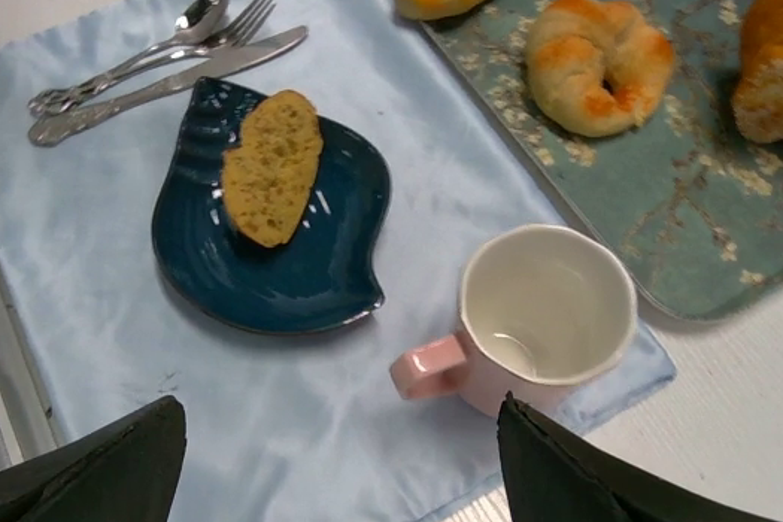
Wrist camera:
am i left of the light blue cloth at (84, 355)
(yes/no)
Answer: No
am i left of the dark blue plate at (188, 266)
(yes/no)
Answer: No
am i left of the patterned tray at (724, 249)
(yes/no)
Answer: Yes
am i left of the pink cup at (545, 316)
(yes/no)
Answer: Yes
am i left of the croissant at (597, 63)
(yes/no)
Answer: Yes
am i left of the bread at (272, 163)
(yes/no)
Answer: No
